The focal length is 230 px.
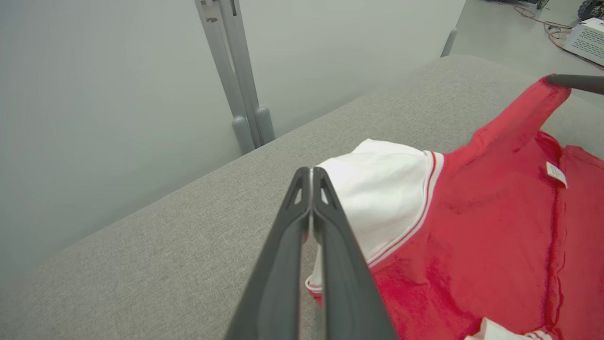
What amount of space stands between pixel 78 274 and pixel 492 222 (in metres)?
0.47

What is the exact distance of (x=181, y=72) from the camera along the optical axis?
0.46 m

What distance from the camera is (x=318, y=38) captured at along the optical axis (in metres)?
0.60

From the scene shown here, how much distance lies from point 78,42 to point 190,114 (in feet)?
0.72

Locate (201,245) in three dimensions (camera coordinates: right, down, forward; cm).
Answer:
(-10.9, 9.1, 24.9)

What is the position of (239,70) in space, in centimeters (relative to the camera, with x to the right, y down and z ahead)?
(-14.2, -21.2, 53.1)

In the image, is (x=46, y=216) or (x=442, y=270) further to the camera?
(x=46, y=216)

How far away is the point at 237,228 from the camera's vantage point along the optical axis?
0.857 ft

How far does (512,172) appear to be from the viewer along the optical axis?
29.8 cm

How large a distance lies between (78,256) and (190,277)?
149 millimetres

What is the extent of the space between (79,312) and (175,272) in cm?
9.5

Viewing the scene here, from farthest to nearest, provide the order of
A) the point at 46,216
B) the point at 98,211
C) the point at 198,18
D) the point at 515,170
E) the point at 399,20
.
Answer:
the point at 399,20
the point at 98,211
the point at 46,216
the point at 198,18
the point at 515,170

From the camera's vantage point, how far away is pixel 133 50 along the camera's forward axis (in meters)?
0.39

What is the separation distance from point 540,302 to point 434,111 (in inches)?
11.74

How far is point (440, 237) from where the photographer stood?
0.24 m

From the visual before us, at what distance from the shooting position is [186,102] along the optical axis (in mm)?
505

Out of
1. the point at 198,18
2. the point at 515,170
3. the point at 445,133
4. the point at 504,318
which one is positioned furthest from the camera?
the point at 198,18

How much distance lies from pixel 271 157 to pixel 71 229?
1.823 ft

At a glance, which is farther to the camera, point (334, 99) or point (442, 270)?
point (334, 99)

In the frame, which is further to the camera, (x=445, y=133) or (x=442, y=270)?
(x=445, y=133)

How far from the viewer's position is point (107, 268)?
0.782 feet

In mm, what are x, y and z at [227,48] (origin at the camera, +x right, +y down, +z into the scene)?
(-157, -241, 486)

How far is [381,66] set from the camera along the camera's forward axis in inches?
32.74
